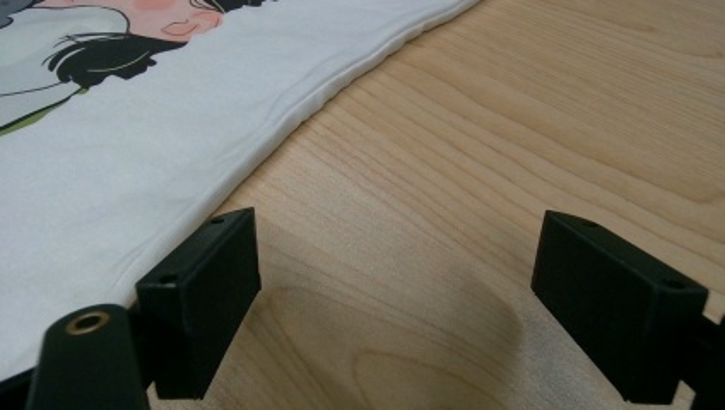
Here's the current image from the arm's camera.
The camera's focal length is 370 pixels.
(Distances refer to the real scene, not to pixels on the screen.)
Measured point to point, pixel (x=375, y=128) and pixel (x=587, y=187) are 8 cm apart.
Pixel (x=587, y=187) is at a depth of 13 cm.
Straight-line distance, pixel (x=619, y=154) to pixel (x=691, y=181): 3 cm.
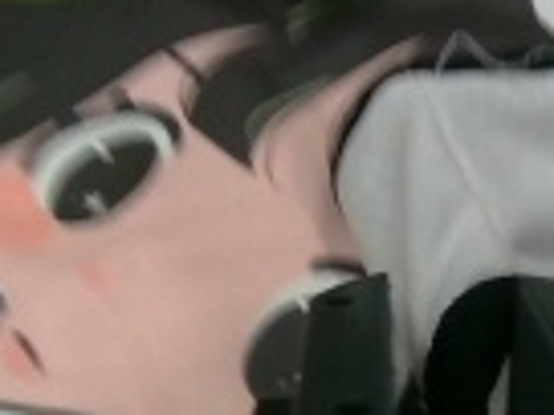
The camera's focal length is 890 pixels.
Measured point to point, pixel (x=50, y=274) and pixel (x=213, y=412) are 3 cm apart.
Pixel (x=213, y=412) is at a depth of 11 cm.
Straight-line distance, pixel (x=291, y=356) to pixel (x=79, y=185): 4 cm.
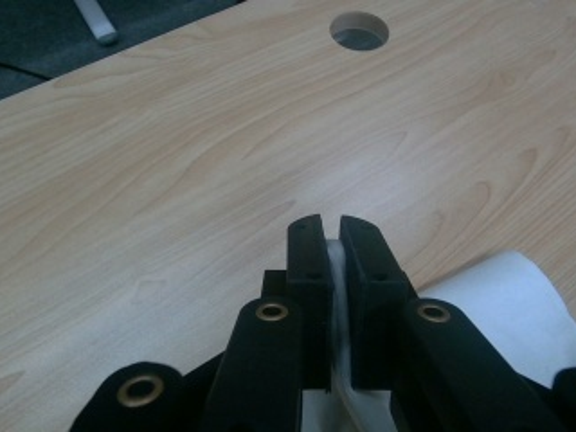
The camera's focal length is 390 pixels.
Measured point to point, pixel (x=186, y=292) and pixel (x=243, y=27) are 23 cm apart.
Pixel (x=398, y=386) is at a depth of 7 cm.
Straight-line distance, pixel (x=141, y=258) to pixel (x=398, y=386): 20 cm.
